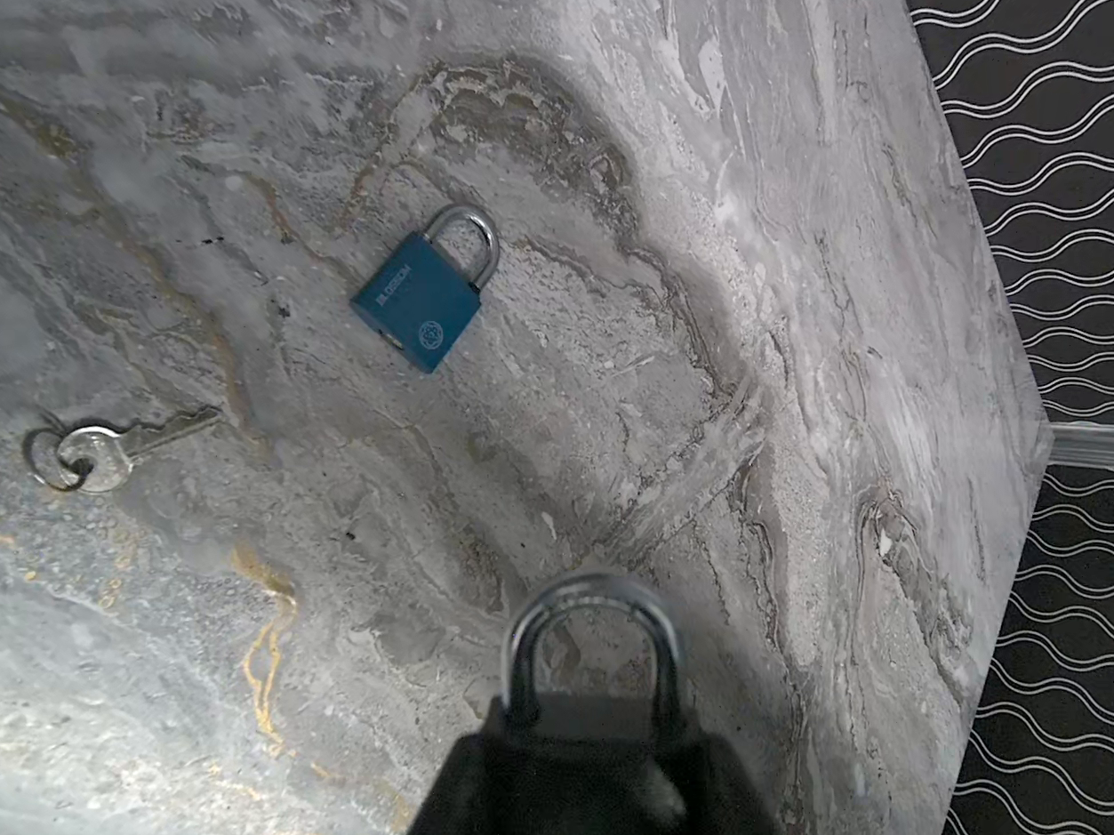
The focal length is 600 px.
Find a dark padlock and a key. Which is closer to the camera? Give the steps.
Dark padlock: at (590, 814), depth ≈ 8.0 cm
Key: at (99, 446), depth ≈ 17.7 cm
Comparison: 8.0 < 17.7
Closer: dark padlock
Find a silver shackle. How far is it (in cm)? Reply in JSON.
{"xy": [454, 213], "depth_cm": 24.0}
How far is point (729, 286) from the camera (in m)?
0.35
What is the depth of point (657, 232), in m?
0.31
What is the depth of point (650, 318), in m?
0.31
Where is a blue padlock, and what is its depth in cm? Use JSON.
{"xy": [419, 302], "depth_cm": 22.2}
